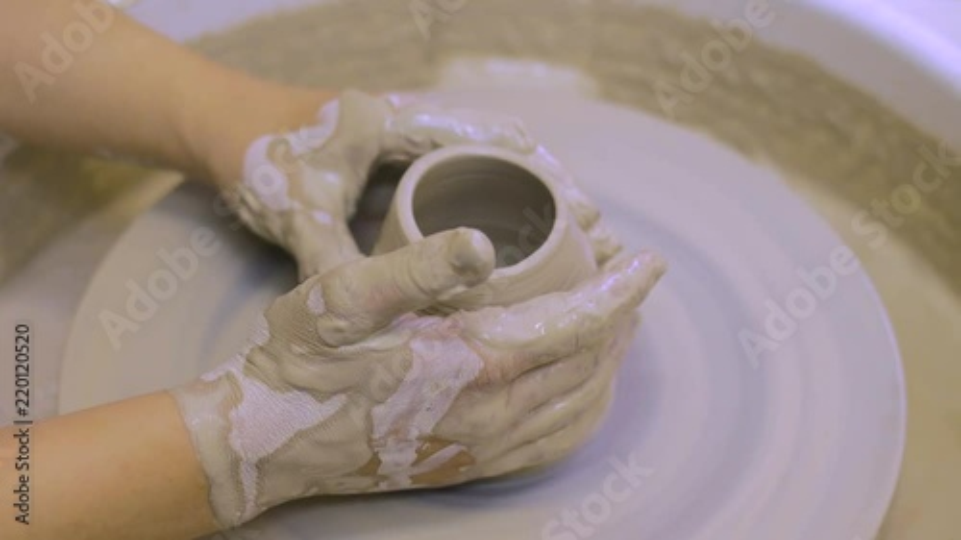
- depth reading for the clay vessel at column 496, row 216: 612 millimetres
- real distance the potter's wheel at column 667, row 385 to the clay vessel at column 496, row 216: 91 millimetres
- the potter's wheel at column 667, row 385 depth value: 612 millimetres
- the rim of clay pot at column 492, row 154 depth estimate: 595 millimetres
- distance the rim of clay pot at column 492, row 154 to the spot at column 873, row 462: 179 millimetres
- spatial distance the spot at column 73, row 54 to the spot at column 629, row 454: 275 millimetres
